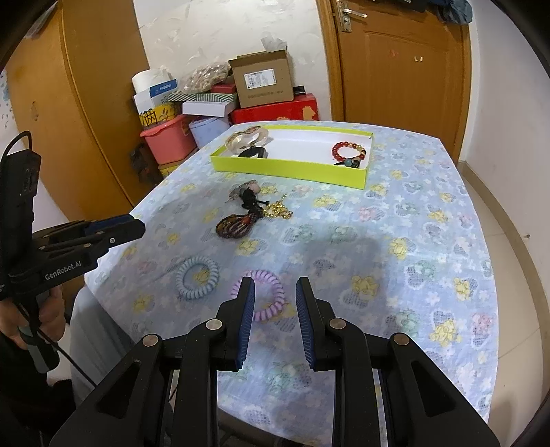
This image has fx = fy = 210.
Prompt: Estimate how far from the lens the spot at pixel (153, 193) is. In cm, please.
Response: 38.2 centimeters.

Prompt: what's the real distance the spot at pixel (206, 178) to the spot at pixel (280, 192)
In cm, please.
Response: 15.8 centimeters.

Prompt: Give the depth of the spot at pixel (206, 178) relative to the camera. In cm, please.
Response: 37.1 centimeters.

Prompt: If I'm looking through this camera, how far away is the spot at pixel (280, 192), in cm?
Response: 30.0 centimeters.

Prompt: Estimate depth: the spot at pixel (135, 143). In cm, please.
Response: 79.2 centimeters.

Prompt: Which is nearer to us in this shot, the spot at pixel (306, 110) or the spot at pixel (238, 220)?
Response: The spot at pixel (238, 220).

